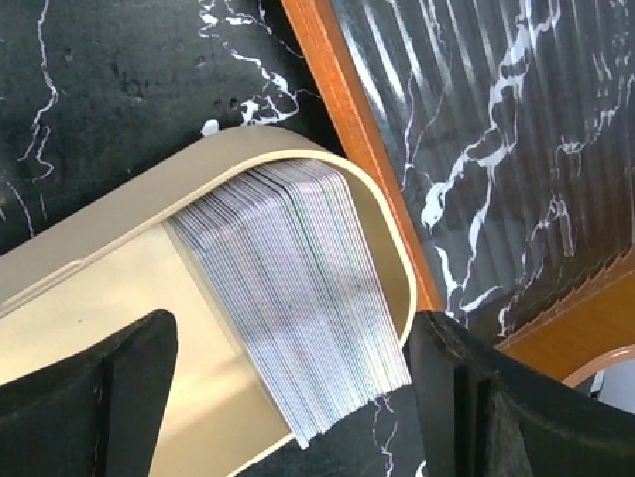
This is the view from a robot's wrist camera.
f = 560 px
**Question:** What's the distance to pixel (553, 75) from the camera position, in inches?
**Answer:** 9 inches from the camera.

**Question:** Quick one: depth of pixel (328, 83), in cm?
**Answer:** Depth: 17 centimeters.

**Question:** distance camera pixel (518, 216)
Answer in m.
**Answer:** It's about 0.26 meters away.

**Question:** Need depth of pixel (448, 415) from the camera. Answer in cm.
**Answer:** It's roughly 11 centimeters from the lens.

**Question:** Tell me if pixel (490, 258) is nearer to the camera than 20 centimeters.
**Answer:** no

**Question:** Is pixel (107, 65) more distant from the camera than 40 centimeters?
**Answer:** no

